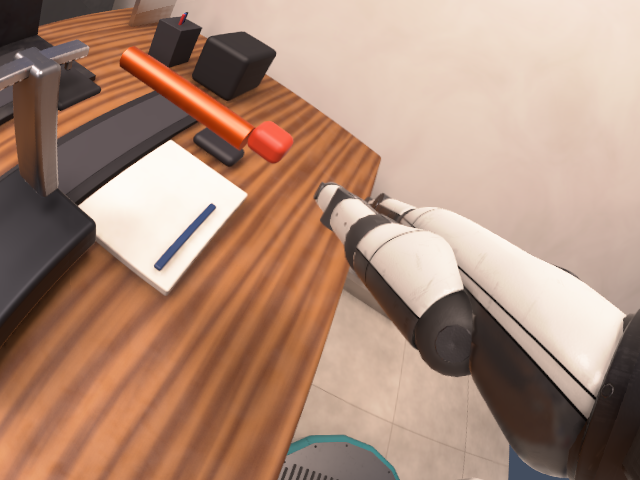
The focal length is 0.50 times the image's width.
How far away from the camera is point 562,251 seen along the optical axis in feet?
3.857

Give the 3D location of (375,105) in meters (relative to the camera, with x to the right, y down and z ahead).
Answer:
(0.200, -0.486, 1.073)

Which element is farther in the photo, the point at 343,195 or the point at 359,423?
the point at 359,423

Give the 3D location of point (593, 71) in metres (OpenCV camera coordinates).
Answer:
(0.958, -0.590, 0.714)

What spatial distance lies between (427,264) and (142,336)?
0.350 meters

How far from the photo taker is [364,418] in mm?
1251

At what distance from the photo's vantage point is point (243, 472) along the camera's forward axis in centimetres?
29.6

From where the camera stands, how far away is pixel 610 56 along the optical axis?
650mm

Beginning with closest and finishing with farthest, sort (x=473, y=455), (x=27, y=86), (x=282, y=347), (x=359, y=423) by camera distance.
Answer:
(x=27, y=86), (x=282, y=347), (x=359, y=423), (x=473, y=455)

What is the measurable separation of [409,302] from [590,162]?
1.343 metres

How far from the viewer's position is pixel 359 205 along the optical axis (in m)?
0.175

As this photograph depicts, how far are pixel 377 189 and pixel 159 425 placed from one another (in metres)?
1.162

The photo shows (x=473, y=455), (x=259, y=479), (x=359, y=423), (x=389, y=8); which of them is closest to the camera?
(x=259, y=479)

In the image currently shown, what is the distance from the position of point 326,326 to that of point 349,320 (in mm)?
1094

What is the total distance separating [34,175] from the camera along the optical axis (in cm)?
20.7

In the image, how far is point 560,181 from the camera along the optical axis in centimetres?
100.4

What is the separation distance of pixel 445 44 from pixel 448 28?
5.8cm

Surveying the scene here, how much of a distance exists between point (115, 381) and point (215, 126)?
29.4 centimetres

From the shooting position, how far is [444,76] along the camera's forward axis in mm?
934

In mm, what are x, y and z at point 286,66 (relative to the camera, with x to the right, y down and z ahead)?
(-124, -645, 1064)

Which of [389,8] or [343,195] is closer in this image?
[343,195]

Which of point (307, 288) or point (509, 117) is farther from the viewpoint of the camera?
point (509, 117)

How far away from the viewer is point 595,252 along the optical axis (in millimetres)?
1113
